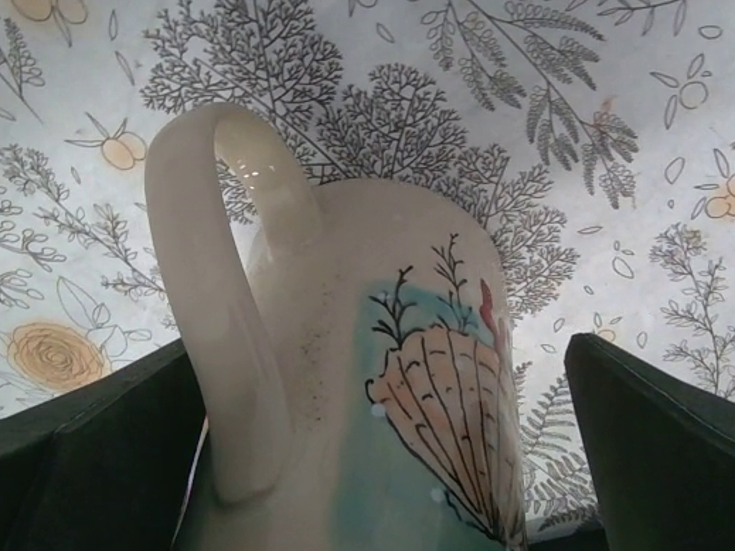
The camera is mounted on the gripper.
Q: How far back from the lens is the surface at 582,81, in inches?
A: 6.7 inches
Q: Give the depth of the surface at 653,299 relative to the camera. Measure in inches.
A: 8.4 inches
Q: Determine whether the surface at 259,408 is positioned farther from the camera than the surface at 332,186. True or false?
A: False
Q: Estimate the distance from the camera to the surface at 282,102. Measure in inches.
A: 7.1 inches
